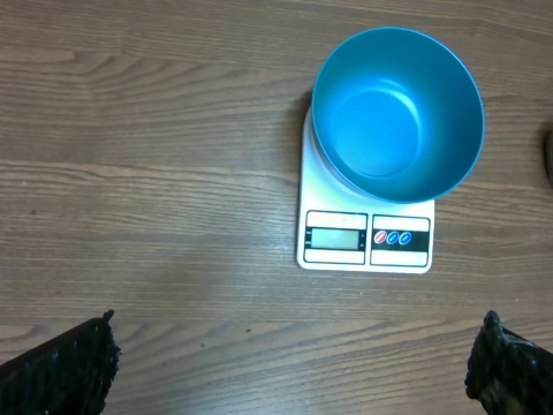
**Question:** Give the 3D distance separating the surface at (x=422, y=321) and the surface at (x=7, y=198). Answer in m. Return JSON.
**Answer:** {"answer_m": 0.453}

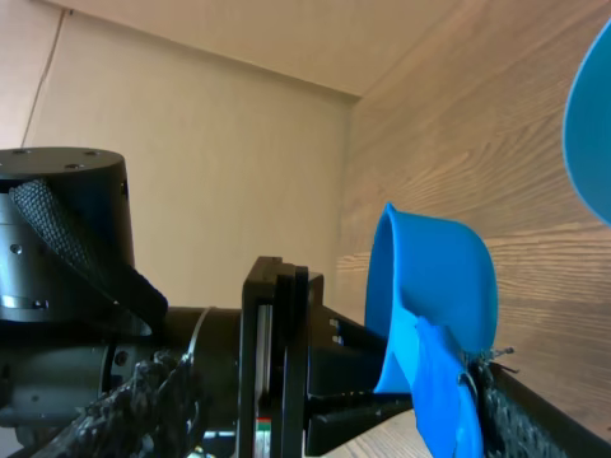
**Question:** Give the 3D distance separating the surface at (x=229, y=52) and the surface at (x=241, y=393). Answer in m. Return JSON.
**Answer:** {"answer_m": 0.760}

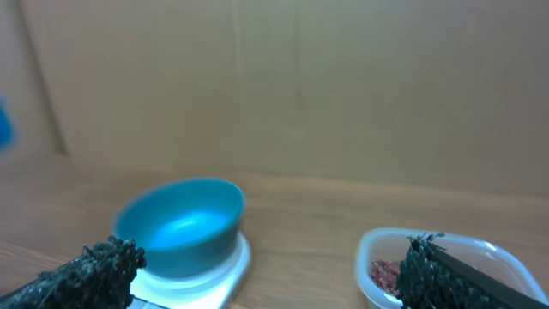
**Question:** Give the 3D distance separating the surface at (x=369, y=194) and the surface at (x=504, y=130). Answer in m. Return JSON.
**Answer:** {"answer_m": 0.266}

